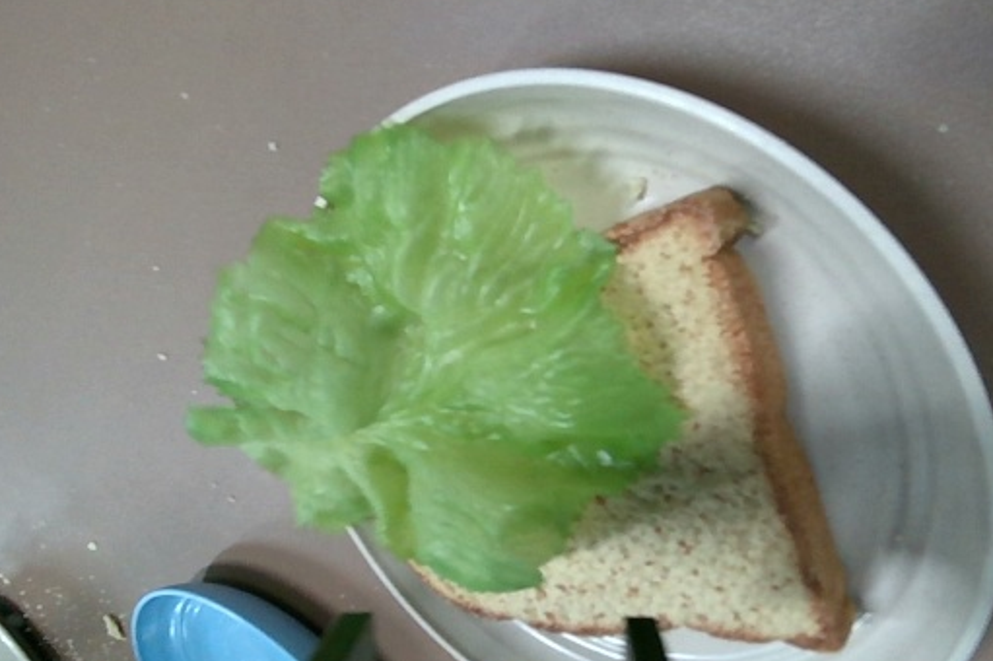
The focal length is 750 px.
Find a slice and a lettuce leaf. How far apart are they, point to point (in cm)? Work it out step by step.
Slice: at (716, 545), depth ≈ 18.8 cm
Lettuce leaf: at (418, 358), depth ≈ 17.3 cm
Gap across the image ≈ 8.5 cm
Depth gap = 18.8 − 17.3 = 1.5 cm
Distance = √(gap across the image² + depth gap²) = √(8.5² + 1.5²) = 8.6 cm
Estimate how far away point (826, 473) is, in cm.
18.1
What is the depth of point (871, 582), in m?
0.19
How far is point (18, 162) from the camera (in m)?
0.32
